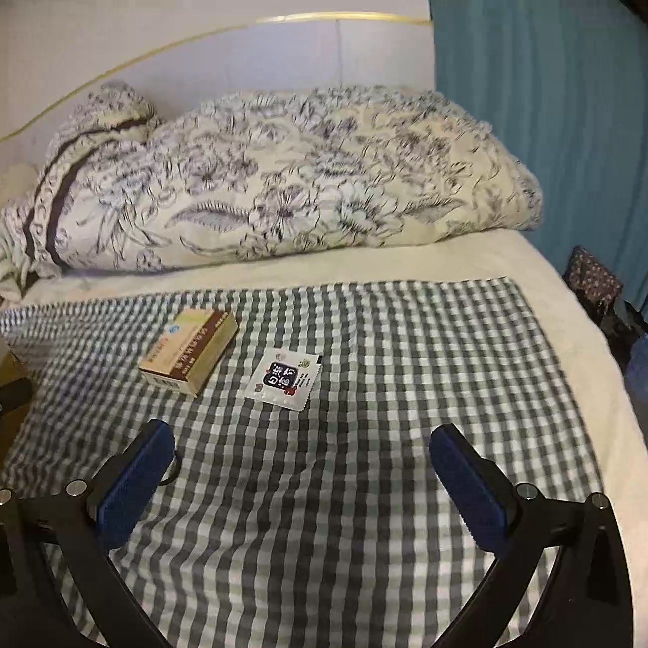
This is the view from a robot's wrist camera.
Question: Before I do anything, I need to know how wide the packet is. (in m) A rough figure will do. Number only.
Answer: 0.06

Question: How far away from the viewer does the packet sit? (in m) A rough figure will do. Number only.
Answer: 0.30

